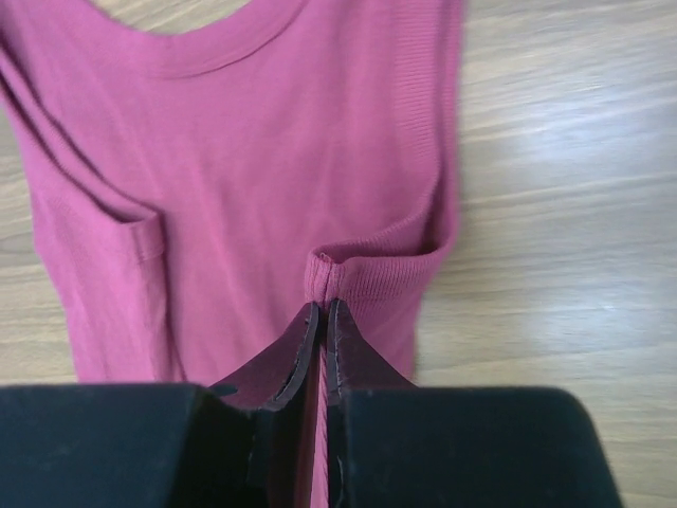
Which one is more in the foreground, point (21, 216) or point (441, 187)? point (441, 187)
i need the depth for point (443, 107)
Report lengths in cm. about 16.5 centimeters
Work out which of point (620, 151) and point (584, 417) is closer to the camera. point (584, 417)
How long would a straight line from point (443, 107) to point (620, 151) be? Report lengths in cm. about 7.0 centimeters
